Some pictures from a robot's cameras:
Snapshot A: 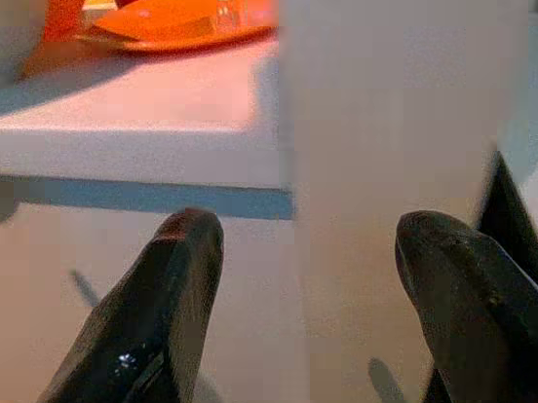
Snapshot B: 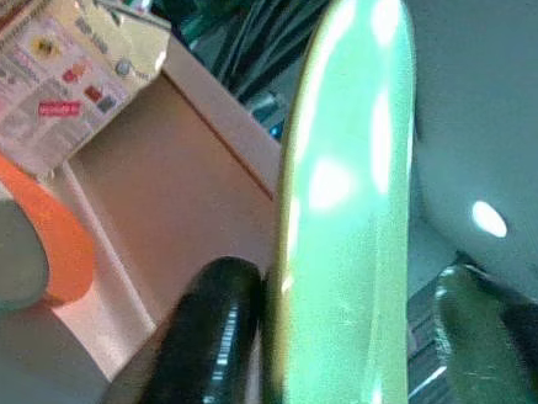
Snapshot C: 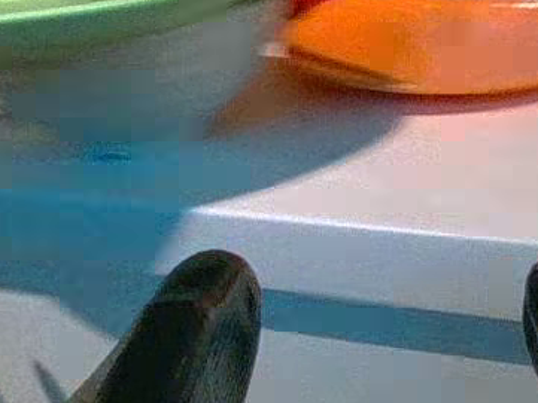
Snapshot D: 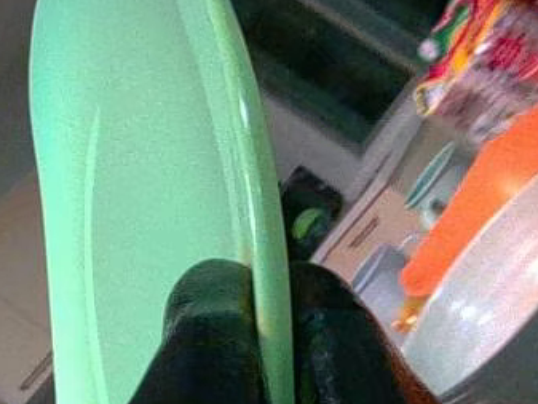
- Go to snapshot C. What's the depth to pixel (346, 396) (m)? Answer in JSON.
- {"value_m": 0.261}
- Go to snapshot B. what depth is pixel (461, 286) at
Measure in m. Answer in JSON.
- {"value_m": 0.093}
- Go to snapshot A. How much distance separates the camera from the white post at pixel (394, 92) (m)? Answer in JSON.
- {"value_m": 0.133}
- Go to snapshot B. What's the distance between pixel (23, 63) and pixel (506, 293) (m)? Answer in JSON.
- {"value_m": 0.471}
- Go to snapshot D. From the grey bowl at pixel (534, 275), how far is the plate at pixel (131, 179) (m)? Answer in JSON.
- {"value_m": 0.265}
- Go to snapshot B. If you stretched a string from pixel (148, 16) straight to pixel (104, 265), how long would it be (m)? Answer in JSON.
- {"value_m": 0.260}
